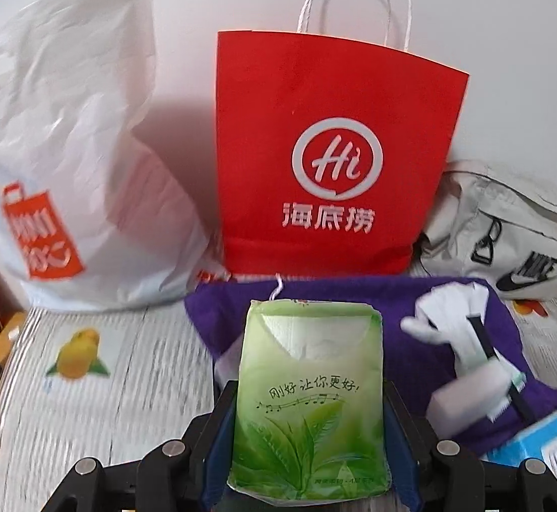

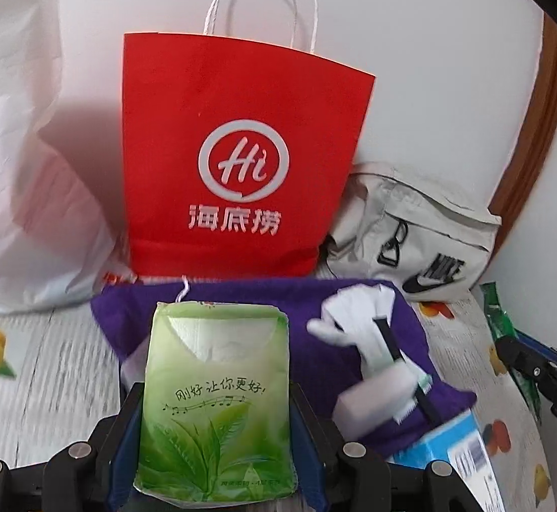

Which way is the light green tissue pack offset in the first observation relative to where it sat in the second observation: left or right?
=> Right
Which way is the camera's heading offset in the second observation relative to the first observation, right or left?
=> Right
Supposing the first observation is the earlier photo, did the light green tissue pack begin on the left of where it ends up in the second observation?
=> No
